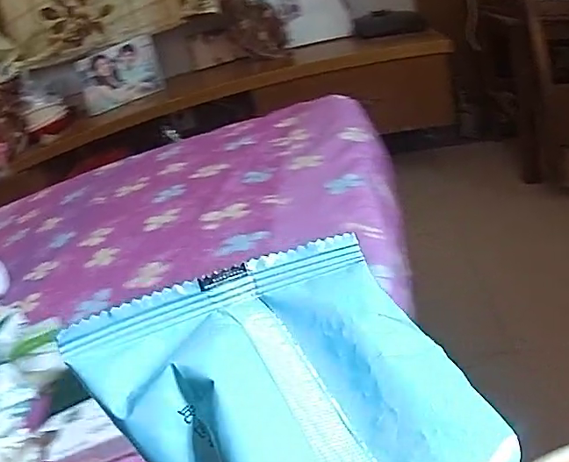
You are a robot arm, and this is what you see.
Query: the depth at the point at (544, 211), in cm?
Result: 123.1
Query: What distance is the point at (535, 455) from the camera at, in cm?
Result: 66.3
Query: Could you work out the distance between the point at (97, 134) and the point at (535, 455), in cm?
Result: 138.0
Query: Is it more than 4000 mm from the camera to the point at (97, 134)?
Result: no
